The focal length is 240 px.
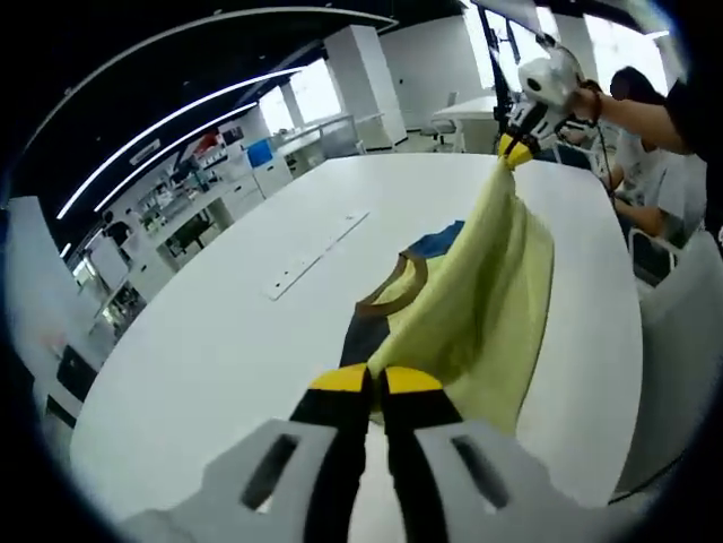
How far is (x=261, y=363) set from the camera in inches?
12.07

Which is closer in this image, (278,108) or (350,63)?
(350,63)

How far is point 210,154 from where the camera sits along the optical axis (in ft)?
15.189

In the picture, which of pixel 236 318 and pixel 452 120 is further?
pixel 452 120

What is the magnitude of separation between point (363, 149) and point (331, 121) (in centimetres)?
62.5

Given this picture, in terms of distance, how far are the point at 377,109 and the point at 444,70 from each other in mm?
1664

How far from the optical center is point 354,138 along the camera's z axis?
2429mm

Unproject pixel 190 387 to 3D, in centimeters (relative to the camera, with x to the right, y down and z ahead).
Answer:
(-32.4, 21.5, 29.1)

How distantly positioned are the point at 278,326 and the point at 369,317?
157mm

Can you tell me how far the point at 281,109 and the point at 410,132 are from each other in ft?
12.439

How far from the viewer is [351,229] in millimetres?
525

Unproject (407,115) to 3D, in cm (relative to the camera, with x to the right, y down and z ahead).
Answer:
(77.2, -330.1, 446.0)

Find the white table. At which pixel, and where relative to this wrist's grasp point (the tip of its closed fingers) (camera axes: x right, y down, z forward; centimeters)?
(225, 339), offset (-26.7, 8.4, 23.9)

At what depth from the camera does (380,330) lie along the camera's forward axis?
296 millimetres

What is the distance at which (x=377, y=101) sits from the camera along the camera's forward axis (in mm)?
3566

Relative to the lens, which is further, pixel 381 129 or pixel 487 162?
pixel 381 129

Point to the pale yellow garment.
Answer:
(485, 306)

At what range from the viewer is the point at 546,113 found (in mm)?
220

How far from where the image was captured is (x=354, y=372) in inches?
4.03
